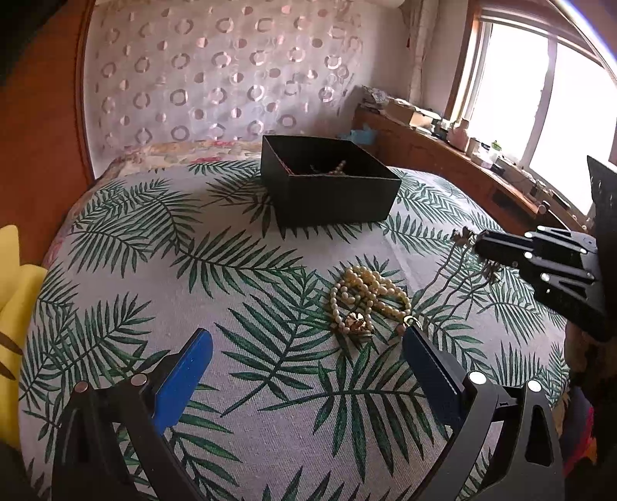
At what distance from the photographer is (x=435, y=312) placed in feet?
0.599

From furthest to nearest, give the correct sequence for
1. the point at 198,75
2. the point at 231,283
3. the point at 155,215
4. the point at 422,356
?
the point at 198,75
the point at 155,215
the point at 231,283
the point at 422,356

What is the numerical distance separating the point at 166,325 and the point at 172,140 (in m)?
2.064

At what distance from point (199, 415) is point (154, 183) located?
294 millimetres

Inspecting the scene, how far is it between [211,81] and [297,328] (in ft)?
6.680

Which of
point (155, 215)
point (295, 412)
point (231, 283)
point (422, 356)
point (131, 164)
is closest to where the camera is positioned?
point (422, 356)

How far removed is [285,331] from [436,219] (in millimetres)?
275

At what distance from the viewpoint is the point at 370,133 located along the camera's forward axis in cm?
171.1

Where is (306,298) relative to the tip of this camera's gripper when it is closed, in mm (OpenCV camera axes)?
(-1, -8, 44)

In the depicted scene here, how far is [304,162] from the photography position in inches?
11.90

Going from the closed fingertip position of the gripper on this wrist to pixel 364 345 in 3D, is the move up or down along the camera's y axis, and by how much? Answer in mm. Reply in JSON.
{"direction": "down", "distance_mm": 22}

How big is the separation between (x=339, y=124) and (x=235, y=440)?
7.766 feet

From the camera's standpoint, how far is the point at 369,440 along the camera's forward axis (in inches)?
4.17

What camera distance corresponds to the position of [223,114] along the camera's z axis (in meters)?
1.592

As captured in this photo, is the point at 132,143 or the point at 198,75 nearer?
the point at 198,75

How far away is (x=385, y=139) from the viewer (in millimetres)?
1688

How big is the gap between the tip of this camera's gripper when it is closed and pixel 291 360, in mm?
29

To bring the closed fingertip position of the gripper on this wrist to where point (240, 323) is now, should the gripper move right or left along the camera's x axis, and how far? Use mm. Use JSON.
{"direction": "left", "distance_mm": 45}

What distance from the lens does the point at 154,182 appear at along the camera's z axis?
264 millimetres

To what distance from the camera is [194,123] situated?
1543mm

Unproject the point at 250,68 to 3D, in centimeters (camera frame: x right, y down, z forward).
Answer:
(-45.7, -155.3, 137.8)

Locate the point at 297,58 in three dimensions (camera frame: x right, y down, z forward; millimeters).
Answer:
(-85, -1685, 1415)

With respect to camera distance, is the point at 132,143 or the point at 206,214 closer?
the point at 206,214

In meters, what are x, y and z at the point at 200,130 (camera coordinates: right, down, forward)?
(-0.899, -1.099, 1.611)

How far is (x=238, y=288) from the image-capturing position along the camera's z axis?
0.558ft

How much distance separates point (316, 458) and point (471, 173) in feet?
4.966

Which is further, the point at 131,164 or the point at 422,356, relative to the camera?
the point at 131,164
